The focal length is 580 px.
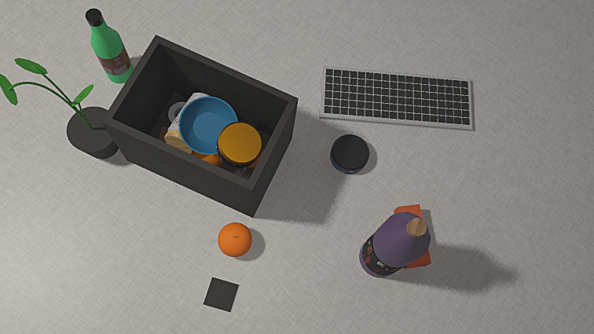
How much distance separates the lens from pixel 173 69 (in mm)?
1190

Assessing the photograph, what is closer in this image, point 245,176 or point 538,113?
point 245,176

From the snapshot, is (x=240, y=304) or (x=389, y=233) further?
(x=240, y=304)

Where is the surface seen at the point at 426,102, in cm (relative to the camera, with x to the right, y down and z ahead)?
(30.1, -15.0, 132.8)

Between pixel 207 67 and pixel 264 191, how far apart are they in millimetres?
285

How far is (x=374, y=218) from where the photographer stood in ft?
4.106

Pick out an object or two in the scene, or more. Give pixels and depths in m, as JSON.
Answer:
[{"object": "bottle", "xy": [108, 48], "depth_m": 1.171}, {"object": "can", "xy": [349, 154], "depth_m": 1.256}, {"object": "keyboard", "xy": [395, 98], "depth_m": 1.325}, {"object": "tile", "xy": [221, 294], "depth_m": 1.180}]

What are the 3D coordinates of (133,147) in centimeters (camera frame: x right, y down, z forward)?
(-31.2, -3.8, 111.6)

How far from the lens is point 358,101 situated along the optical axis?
4.319 ft

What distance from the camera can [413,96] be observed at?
133.4 centimetres

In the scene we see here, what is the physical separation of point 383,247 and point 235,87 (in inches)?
16.66

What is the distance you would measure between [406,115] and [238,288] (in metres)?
0.537

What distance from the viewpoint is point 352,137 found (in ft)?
4.162

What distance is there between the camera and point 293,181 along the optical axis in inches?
49.81

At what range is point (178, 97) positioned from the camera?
130.5 cm

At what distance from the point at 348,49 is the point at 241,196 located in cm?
49.4

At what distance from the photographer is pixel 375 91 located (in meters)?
1.327
